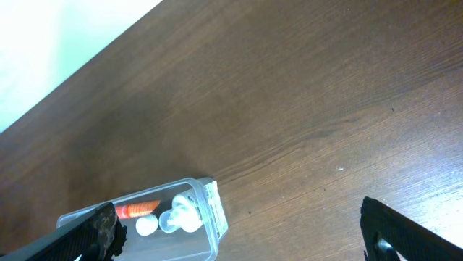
Q1. What's the distance between the gripper's fingertips and the container at column 181, row 245 in cm?
A1. Approximately 44.4 cm.

Q2. Left or right of the gripper: the orange tube at column 139, row 209?
A2. left

Q3. How far forward of the tool tip is the orange tube at column 139, row 209, along the tool axis in cm?
A3. About 28.8 cm along the axis.

